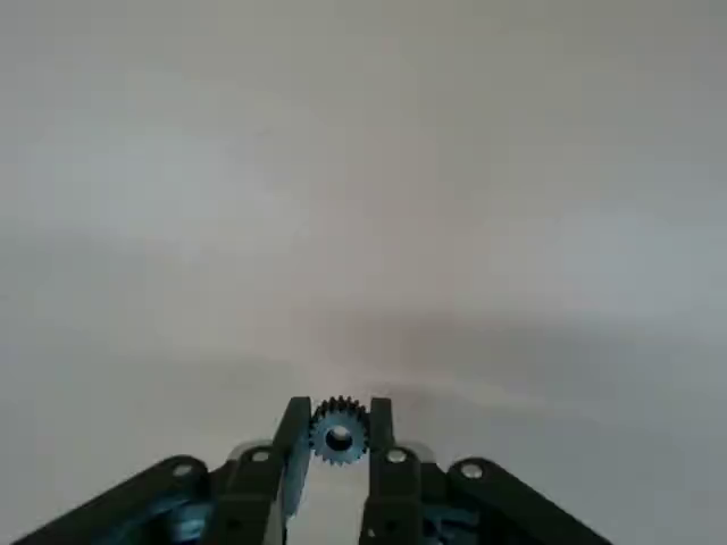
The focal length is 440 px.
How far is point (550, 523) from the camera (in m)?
0.084
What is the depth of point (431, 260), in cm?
23.9
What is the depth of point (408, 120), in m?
0.237
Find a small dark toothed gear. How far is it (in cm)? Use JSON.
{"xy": [339, 422], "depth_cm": 14.6}
